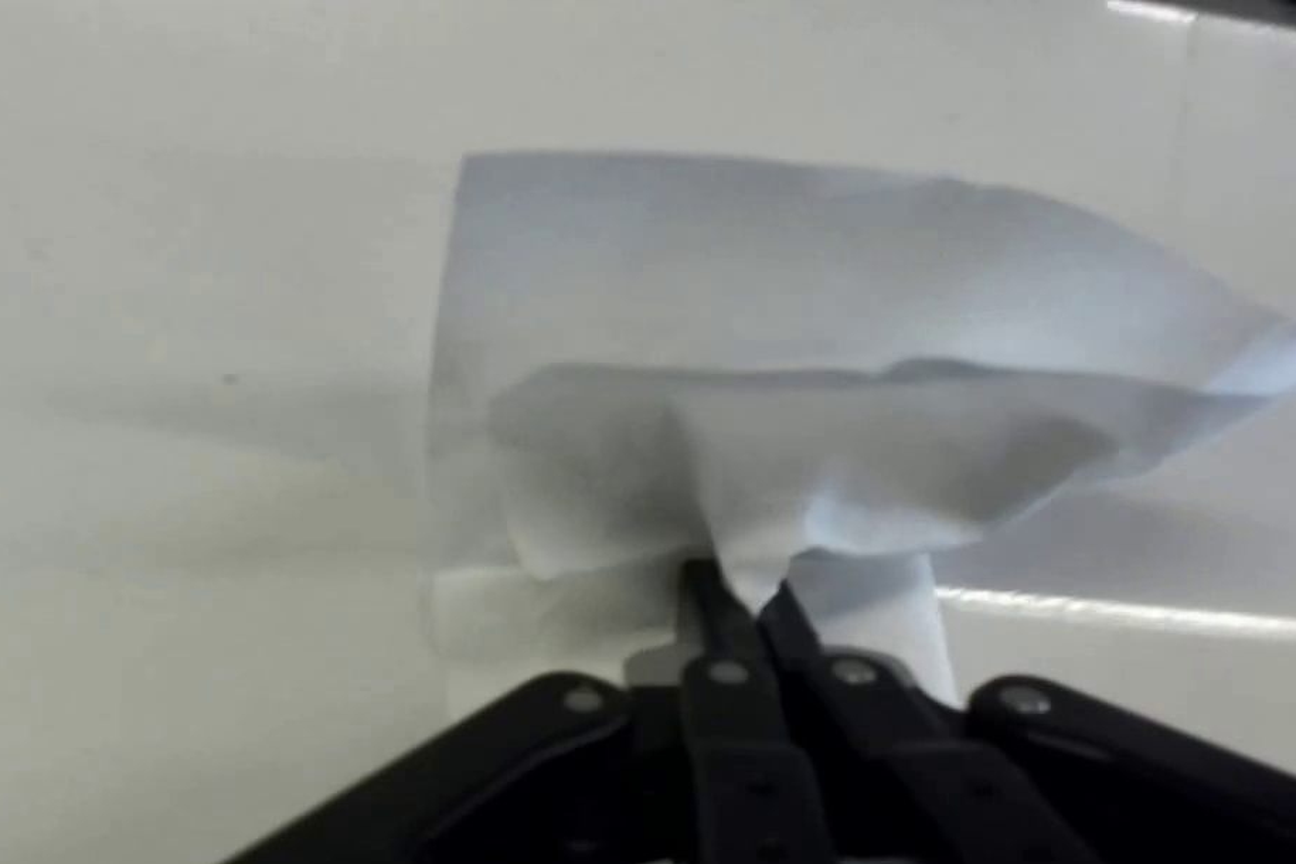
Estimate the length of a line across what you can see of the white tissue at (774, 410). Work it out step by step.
Physical size ~ 12.0 cm
Opposite edges: (437, 358), (1148, 468)
Apparent size = sqrt((1148 - 437)**2 + (468 - 358)**2) = 719 px
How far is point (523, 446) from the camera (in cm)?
16.1
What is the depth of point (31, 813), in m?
0.162
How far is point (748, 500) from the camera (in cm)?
15.7
